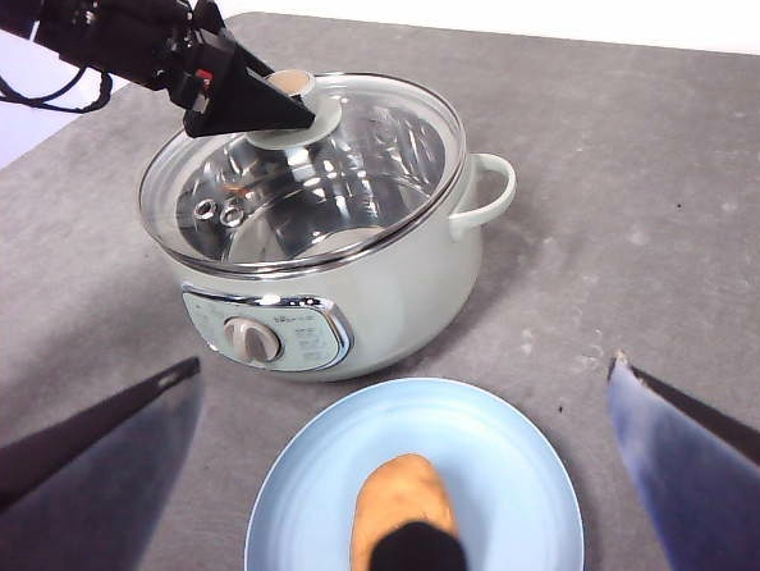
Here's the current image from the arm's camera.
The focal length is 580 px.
Query: Does reaching the plate at pixel (509, 490) mean moving the hand left or right? Answer in a sentence.
Result: With respect to the fingers, the plate at pixel (509, 490) is located on the right.
Query: vertical offset of the plate at pixel (509, 490) from the tool axis in the end effector's frame? I need it in mm. Answer in a sentence.
Result: The TCP, moving up or down in the tool frame to center on the plate at pixel (509, 490), needs to go 196 mm down.
Query: Relative to my fingertips, how far to the side is the lid at pixel (277, 200)? I need it in mm. Answer in a sentence.
Result: Compared with the fingertips, the lid at pixel (277, 200) sits off to the side by 118 mm to the left.
